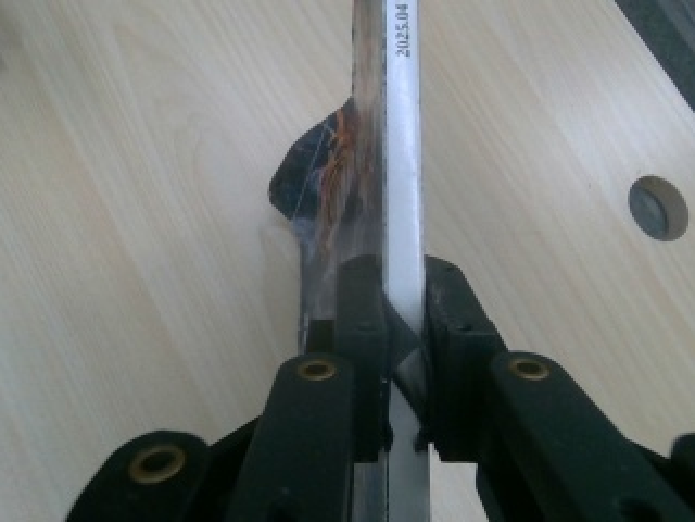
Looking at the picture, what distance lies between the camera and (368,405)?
0.248ft

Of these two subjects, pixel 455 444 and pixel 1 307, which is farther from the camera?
pixel 1 307

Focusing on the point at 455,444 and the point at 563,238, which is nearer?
the point at 455,444

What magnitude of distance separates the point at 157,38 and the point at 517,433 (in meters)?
0.31

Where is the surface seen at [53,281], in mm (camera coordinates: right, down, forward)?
(-152, 11, 244)

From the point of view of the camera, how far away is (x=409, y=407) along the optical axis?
81 millimetres

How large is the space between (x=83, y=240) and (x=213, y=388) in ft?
0.35

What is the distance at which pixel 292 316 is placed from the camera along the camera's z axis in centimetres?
26.4

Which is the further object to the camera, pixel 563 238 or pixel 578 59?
pixel 578 59

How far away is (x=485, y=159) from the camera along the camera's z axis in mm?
316

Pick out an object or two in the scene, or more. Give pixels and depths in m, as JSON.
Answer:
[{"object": "magazine", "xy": [402, 164], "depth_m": 0.093}]

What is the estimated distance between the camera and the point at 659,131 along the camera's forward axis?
1.161 ft

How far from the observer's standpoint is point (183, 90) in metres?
0.28

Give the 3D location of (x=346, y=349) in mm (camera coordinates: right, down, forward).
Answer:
(0, 14, 75)

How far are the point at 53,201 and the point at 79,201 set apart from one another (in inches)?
0.51

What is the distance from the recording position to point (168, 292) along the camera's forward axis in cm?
25.3

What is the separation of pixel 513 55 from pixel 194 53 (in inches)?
8.81

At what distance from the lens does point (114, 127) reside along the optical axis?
0.27m
